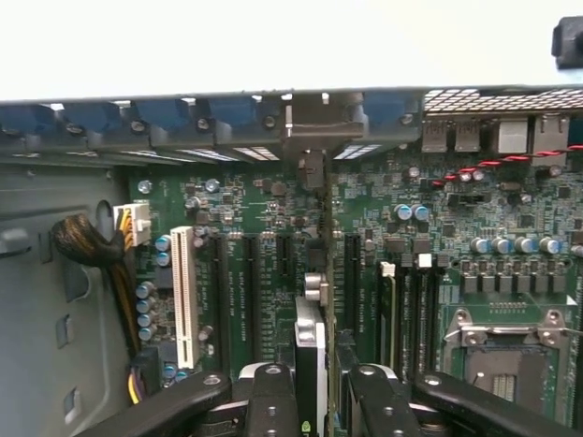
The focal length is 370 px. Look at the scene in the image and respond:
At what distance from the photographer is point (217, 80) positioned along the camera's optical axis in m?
0.071

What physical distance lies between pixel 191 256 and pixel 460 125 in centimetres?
17.0

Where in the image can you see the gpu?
(311,342)

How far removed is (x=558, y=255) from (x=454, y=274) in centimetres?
6.3

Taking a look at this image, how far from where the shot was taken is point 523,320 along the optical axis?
22.3 cm

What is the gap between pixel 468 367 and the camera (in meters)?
0.226

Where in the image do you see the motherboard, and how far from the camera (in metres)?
[258, 228], 0.225 metres

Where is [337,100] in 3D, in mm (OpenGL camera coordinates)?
(14, 35, -109)

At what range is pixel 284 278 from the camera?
0.747 ft

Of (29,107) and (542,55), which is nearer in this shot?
(542,55)

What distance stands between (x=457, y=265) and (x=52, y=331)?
0.219 m

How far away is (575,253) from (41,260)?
0.286 metres

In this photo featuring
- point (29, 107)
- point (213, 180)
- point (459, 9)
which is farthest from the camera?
point (213, 180)

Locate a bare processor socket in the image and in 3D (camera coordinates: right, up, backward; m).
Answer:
(498, 360), at (0.128, -0.088, -0.224)

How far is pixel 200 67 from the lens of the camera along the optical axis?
70 millimetres

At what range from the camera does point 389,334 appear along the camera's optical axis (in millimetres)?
221

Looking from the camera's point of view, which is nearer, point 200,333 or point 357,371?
point 357,371

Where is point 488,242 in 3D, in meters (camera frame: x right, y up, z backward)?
(0.117, -0.015, -0.218)

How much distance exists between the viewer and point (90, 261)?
0.165 meters

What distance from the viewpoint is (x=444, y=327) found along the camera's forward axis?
22.6cm
